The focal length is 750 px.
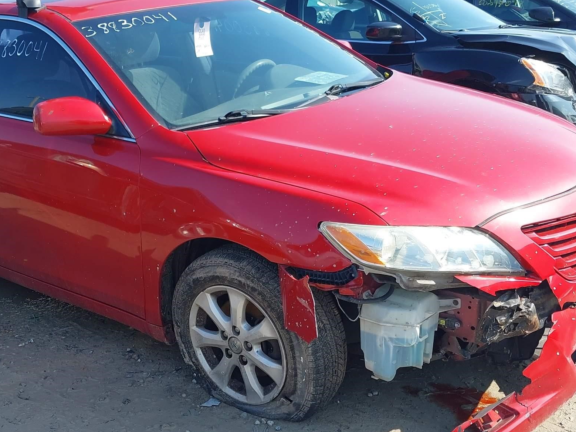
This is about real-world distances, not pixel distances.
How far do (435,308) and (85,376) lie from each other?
5.98 feet

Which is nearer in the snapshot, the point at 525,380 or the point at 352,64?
the point at 525,380

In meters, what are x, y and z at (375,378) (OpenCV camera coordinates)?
(0.39, 0.72, 3.37)

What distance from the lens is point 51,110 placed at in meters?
3.21

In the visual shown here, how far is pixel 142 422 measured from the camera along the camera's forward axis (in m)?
3.25

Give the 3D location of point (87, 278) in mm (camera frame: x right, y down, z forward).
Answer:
(-991, 309, 3651)

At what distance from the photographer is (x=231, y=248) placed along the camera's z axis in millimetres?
3114

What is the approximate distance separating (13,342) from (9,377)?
402mm

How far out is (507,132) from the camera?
3386mm

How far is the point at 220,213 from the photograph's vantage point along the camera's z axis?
118 inches

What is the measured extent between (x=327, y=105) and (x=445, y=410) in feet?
4.89

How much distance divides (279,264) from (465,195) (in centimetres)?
73

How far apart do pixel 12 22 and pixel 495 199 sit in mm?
2651

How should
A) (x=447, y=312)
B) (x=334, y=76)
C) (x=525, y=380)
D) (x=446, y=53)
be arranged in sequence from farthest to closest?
(x=446, y=53) > (x=334, y=76) > (x=525, y=380) > (x=447, y=312)

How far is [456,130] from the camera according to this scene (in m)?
3.32

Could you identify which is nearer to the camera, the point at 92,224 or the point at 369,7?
the point at 92,224

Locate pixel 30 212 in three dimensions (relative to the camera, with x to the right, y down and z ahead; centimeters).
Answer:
(-132, -2, 378)

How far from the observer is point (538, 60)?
256 inches

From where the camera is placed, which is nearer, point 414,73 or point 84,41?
point 84,41

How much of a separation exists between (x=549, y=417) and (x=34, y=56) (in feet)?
9.65

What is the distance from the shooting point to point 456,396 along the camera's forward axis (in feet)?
11.0

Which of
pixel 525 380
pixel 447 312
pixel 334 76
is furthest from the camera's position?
pixel 334 76

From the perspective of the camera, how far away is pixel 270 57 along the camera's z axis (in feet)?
13.1
